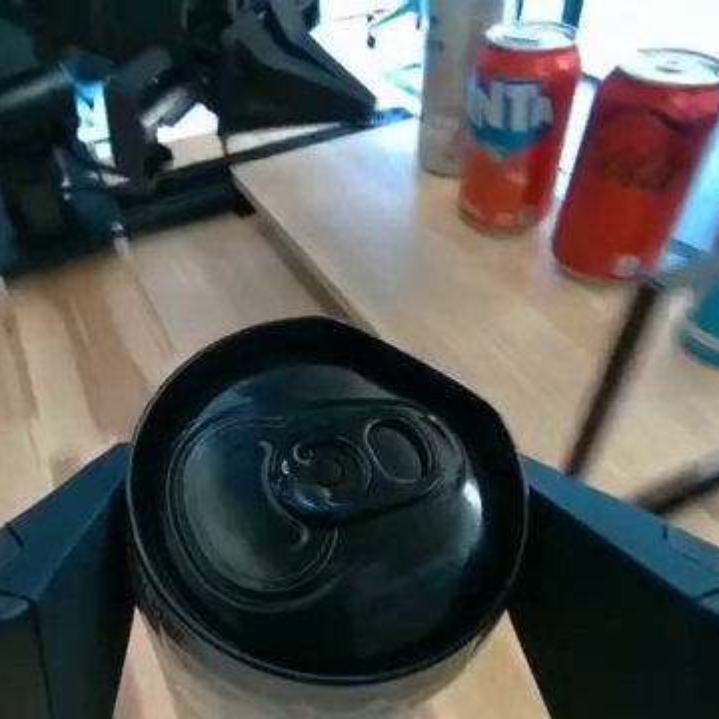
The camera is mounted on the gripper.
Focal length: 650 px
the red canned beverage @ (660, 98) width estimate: 58 mm
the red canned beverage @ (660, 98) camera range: 319 mm
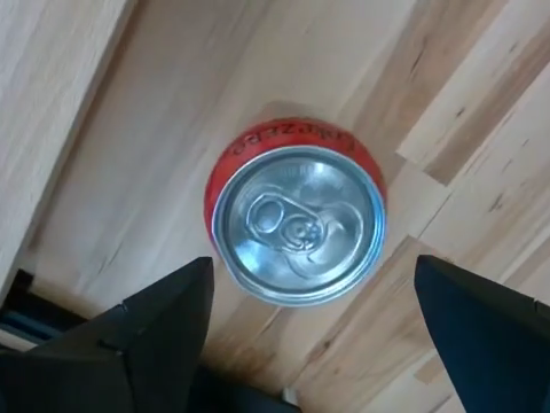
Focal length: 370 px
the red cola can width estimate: 58 mm
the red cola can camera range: 115 mm
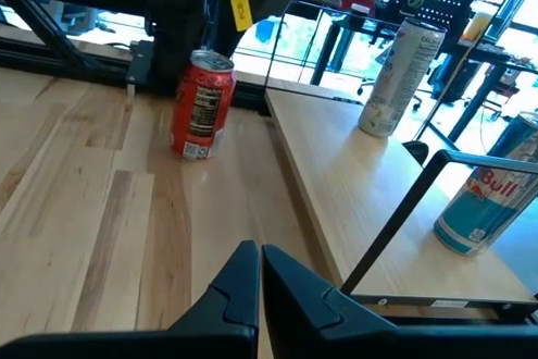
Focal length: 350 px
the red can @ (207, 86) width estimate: 58 mm
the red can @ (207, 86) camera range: 387 mm
